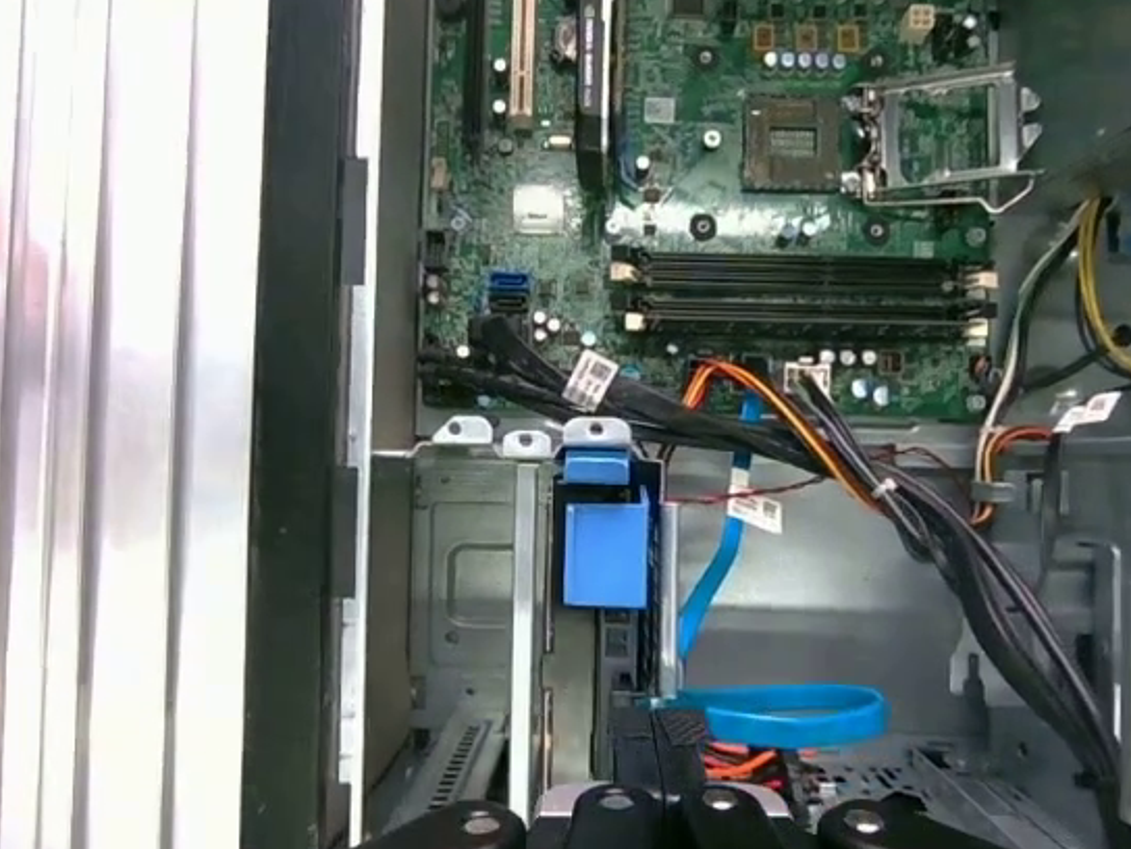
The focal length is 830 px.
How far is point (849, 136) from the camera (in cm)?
35.6
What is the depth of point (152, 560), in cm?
36.9
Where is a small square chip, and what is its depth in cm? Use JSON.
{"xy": [793, 132], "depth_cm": 35.6}
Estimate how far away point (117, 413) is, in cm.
37.2
